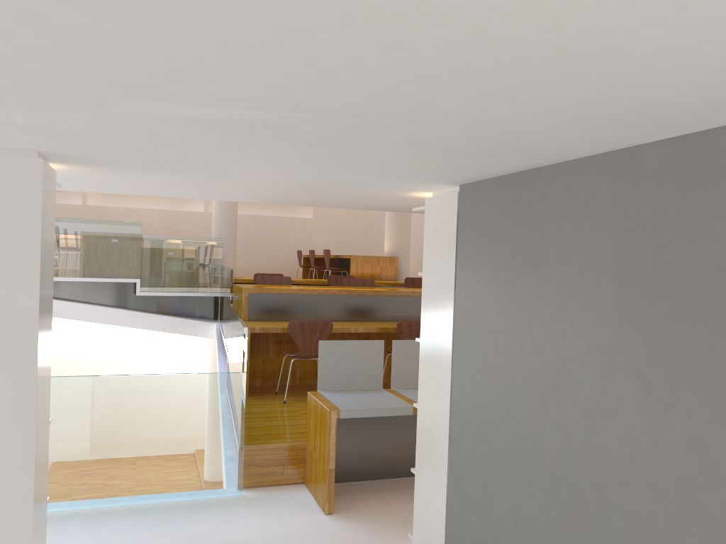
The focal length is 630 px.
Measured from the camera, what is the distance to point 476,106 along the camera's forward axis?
139 centimetres

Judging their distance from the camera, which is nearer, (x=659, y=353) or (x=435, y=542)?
(x=659, y=353)

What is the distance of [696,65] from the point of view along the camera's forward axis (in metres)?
1.06

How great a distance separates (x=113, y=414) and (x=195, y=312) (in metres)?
5.45

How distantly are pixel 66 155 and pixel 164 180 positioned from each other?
2.31ft

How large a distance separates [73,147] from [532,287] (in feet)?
5.41

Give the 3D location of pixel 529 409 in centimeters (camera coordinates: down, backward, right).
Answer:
(48, -220, 58)

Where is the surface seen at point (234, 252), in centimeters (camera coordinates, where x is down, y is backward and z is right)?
(-33, -1075, -220)

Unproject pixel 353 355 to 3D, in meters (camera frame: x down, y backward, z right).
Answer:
(0.56, -4.20, -0.06)

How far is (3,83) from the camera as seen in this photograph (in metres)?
1.34

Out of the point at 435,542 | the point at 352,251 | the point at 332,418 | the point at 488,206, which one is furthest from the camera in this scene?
the point at 352,251

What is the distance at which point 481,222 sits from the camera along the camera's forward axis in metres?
2.56

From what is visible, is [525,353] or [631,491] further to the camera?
[525,353]

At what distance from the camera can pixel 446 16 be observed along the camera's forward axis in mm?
893

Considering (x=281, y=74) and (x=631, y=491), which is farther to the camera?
(x=631, y=491)

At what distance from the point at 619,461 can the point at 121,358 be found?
38.2ft

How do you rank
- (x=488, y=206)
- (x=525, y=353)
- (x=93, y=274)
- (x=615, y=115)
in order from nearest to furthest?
(x=615, y=115) → (x=525, y=353) → (x=488, y=206) → (x=93, y=274)

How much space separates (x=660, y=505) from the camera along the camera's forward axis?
5.36ft

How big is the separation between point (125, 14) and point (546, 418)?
1.76 metres

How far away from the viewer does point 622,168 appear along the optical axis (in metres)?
1.80

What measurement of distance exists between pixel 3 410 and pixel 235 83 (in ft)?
5.35

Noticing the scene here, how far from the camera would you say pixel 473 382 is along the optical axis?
8.46 feet

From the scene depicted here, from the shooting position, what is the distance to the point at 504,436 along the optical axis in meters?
2.35
